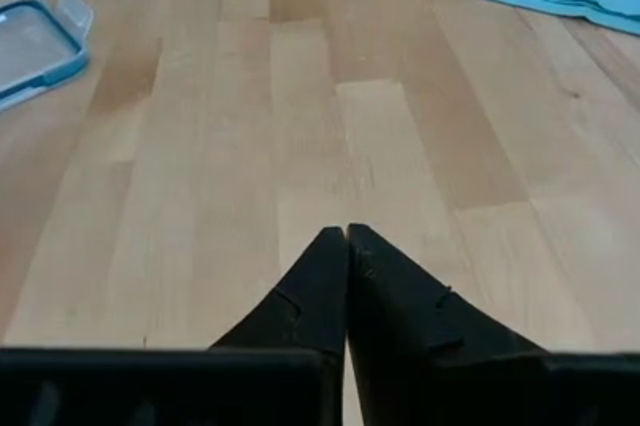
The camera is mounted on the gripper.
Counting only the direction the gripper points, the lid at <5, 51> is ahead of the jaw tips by thirty-six centimetres.
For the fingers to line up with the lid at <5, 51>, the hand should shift twenty-seven centimetres to the left.
